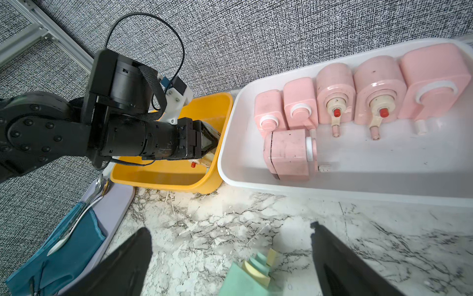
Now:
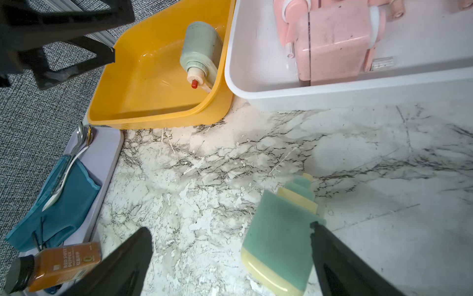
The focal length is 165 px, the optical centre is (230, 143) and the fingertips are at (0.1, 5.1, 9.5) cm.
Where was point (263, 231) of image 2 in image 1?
out of view
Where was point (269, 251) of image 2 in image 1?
out of view
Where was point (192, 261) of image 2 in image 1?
out of view
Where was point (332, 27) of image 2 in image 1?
[284, 147]
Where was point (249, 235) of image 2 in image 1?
out of view
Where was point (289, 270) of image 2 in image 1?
out of view
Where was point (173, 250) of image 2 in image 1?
out of view
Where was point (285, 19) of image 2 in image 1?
[262, 128]
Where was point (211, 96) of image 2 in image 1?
[206, 178]
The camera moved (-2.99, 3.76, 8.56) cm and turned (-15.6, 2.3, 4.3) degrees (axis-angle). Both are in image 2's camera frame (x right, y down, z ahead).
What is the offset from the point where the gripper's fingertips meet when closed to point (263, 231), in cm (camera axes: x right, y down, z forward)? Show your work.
In image 1: out of view, so can't triangulate
Depth: about 13.8 cm
Right of the camera: about 2.8 cm
Down from the camera: about 6.8 cm
From the fingertips = (right, down, depth) - fingertips = (2.8, 6.8, 13.8) - (0.1, 5.1, 9.5) = (2.7, 1.7, 4.3) cm
Between the fingers? no
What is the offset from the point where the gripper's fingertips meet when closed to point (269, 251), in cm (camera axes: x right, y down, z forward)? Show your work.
In image 1: out of view, so can't triangulate
Depth: about 13.3 cm
Right of the camera: about 3.2 cm
Down from the camera: about 8.1 cm
From the fingertips = (right, down, depth) - fingertips = (3.2, 8.1, 13.3) - (0.1, 5.1, 9.5) = (3.1, 3.0, 3.8) cm
Between the fingers? no
